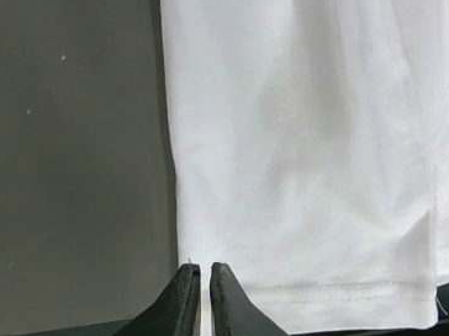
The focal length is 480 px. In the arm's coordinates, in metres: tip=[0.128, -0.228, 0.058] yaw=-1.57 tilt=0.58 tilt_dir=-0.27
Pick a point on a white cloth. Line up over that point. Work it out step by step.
White cloth: pixel (376, 74)
Going straight down, the gripper lands at: (185, 227)
Gap right in the image: about 0.069 m
Gap up in the image: about 0.059 m
Image right, in the arm's axes = (cos(yaw), sin(yaw)) = (cos(-1.57), sin(-1.57)) = (0.001, -1.000)
Image up, in the arm's axes = (-sin(yaw), cos(yaw)) = (1.000, 0.001)
Move = gap right * image right + gap up * image up = 0.069 * (0.001, -1.000) + 0.059 * (1.000, 0.001) = (0.059, -0.069) m
Target = tip + move = (0.128, -0.228) + (0.059, -0.069) = (0.187, -0.297) m
Length of the move = sqrt(0.059^2 + (-0.069)^2) = 0.091 m
Lined up already (within 0.02 m)? 0.091 >= 0.02, so no
